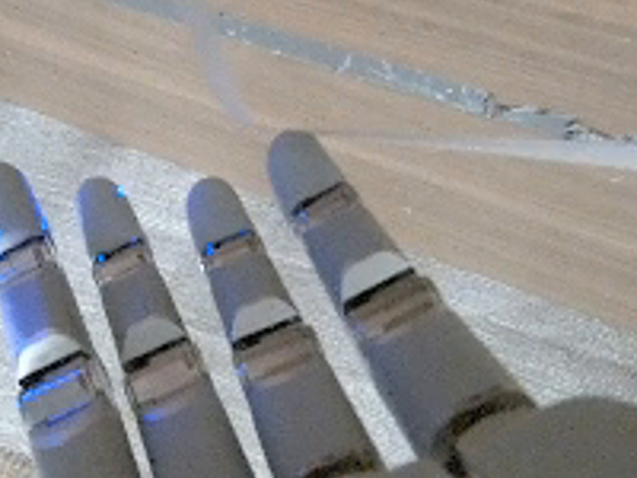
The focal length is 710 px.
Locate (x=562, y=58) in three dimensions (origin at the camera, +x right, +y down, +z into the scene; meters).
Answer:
(0.059, -0.041, 0.215)

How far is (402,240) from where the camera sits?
49.2 centimetres

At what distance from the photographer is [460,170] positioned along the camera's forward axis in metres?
0.327

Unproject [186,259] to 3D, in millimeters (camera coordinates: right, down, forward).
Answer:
(-100, 14, 523)

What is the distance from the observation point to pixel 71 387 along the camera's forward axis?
0.116m

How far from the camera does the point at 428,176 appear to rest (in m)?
0.349

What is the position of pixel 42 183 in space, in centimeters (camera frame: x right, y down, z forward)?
(-21.8, -4.3, 53.5)

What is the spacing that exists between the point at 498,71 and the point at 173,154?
30.7cm

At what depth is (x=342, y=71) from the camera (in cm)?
27.0

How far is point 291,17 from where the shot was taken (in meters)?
0.241

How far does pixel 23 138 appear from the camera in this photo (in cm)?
54.1

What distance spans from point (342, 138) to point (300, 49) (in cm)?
8.1

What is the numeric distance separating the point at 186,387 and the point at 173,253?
0.419 metres

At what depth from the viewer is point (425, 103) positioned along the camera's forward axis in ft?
0.895

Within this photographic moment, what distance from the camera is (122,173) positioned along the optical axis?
1.750 feet
